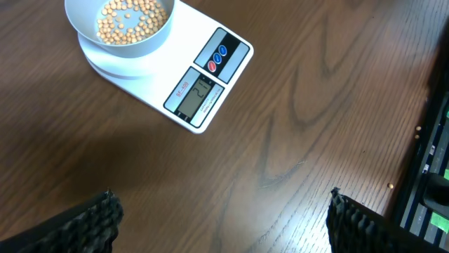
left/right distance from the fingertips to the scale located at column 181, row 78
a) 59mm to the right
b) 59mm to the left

b

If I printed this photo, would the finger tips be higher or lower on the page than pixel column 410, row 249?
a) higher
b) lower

a

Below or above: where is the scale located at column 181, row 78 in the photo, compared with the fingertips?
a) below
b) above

b

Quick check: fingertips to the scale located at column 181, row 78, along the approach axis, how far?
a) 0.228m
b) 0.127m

a

